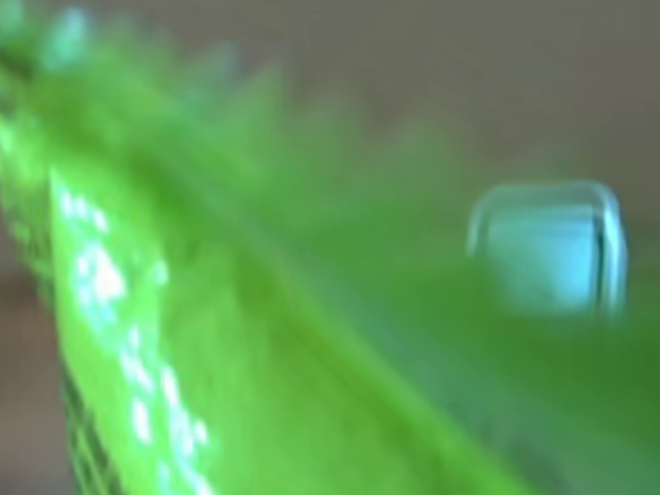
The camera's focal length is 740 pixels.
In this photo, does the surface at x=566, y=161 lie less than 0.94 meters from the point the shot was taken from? Yes.
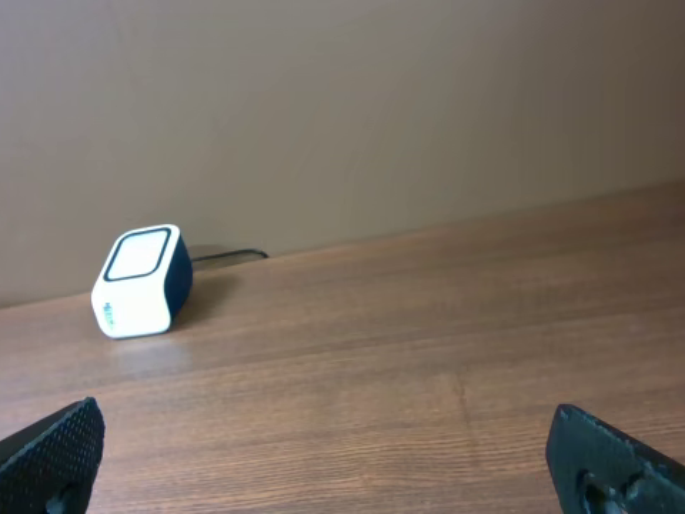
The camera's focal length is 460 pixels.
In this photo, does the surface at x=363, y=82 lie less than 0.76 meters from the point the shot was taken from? Yes.
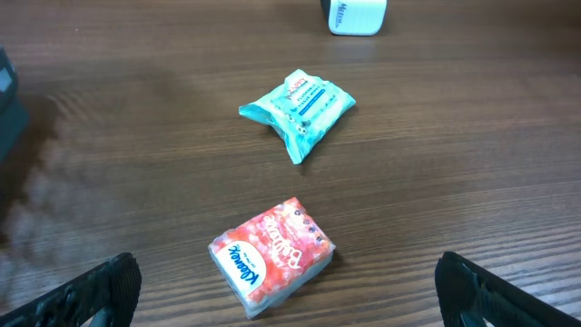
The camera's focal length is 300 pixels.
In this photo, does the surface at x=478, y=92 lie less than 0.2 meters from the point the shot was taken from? No.
